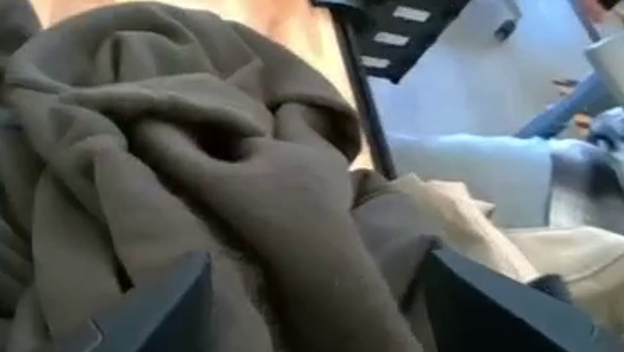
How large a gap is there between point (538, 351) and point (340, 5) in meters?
0.464

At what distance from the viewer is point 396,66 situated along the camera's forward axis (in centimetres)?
84.2

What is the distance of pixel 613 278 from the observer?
10.42 inches

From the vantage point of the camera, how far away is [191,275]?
0.089 metres

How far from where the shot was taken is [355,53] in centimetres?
47.8

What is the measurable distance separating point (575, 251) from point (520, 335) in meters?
0.225

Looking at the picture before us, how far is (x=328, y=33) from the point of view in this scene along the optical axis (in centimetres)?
48.2

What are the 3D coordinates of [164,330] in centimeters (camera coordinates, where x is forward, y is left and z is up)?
(7.1, 2.0, -2.1)

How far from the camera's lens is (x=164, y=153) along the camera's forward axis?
16.2 centimetres

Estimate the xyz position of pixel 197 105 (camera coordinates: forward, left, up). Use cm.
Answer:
(17.6, 3.8, 2.3)

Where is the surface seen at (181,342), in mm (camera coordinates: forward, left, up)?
(80, 20, -25)

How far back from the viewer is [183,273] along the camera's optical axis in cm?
9.0

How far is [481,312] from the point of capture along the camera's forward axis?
0.274 ft

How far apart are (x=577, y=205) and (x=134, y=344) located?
2.177 feet

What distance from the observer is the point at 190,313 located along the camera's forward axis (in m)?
0.084

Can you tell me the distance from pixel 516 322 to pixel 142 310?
0.051 meters
